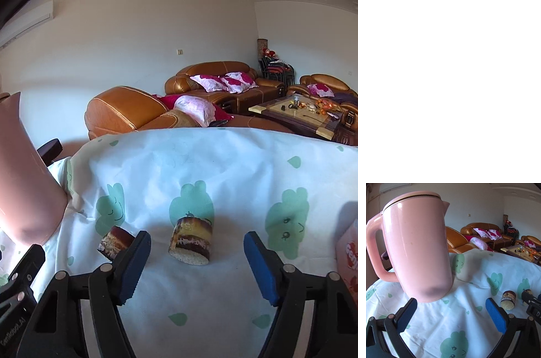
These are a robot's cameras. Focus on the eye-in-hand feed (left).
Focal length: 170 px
**quick q: the white cloth at [222, 171] under 30 cm from the cam?
A: Yes
B: No**
A: Yes

**Length of the straight line joining the white cloth at [222, 171] and point [297, 250]?
A: 10.2 cm
B: 4.7 cm
C: 2.2 cm**
A: 10.2 cm

**Need to know the nearer one: the cluttered low table at [299, 113] or point [71, 159].
A: the cluttered low table at [299, 113]
B: point [71, 159]**
B: point [71, 159]

